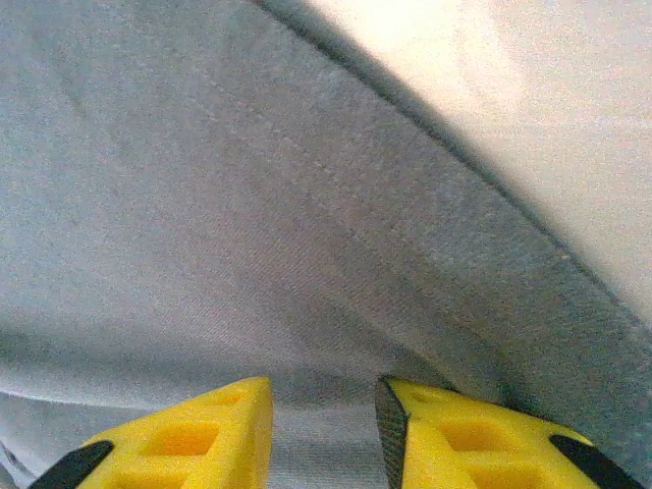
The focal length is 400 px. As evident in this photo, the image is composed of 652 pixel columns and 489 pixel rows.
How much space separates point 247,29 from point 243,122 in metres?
0.015

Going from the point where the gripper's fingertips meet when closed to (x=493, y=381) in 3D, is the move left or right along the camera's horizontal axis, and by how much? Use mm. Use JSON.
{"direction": "right", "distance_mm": 31}

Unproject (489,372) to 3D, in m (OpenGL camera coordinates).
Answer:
(0.031, -0.023, -0.074)

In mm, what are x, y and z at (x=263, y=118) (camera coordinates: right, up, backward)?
(-10, 22, -70)

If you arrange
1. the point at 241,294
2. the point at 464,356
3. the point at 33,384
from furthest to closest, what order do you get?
the point at 33,384 → the point at 241,294 → the point at 464,356

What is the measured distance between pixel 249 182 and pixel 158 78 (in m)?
0.026

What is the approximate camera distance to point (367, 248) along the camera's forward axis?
72 millimetres

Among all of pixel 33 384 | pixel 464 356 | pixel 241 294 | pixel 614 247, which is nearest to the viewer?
pixel 614 247

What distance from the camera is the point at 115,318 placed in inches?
4.89

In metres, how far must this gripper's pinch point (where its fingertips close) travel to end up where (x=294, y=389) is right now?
0.012

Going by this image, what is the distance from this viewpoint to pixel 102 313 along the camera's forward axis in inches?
4.97

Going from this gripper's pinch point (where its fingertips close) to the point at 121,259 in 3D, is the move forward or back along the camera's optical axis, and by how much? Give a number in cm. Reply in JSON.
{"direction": "forward", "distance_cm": 1.8}

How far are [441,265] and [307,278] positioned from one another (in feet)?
0.092

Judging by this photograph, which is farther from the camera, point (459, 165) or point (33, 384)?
point (33, 384)

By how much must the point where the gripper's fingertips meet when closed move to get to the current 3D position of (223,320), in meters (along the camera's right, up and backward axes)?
(-0.026, 0.016, -0.009)

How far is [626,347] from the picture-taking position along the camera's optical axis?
0.059 m

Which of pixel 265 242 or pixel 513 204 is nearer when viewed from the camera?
pixel 513 204

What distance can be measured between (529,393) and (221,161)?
71 mm

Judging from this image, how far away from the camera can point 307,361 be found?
0.094 meters

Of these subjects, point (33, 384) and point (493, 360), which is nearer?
point (493, 360)

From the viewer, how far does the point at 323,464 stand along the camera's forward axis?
111mm

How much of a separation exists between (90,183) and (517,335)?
0.105 metres

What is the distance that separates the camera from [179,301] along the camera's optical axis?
0.348ft

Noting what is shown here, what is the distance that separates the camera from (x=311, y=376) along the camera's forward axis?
0.314 feet

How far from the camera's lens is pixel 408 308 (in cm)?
7.4

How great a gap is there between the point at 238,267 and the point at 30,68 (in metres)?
0.067

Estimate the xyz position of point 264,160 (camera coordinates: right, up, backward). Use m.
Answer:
(-0.010, 0.016, -0.074)
